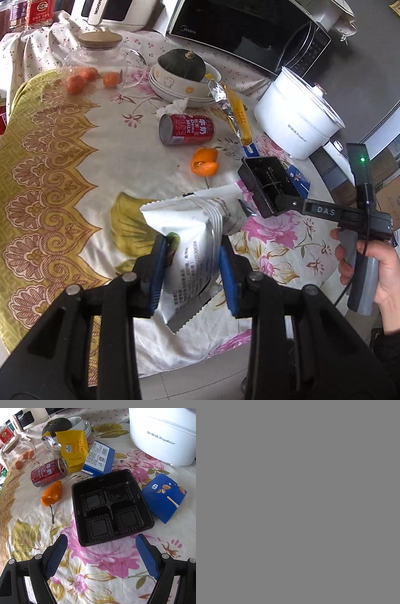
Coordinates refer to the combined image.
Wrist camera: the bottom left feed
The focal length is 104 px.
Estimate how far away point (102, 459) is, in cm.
20.0
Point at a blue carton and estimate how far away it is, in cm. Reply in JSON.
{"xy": [164, 497], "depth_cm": 15.9}
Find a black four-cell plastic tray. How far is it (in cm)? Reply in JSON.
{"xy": [111, 507], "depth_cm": 17.7}
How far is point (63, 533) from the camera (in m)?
0.191
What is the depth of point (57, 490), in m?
0.209
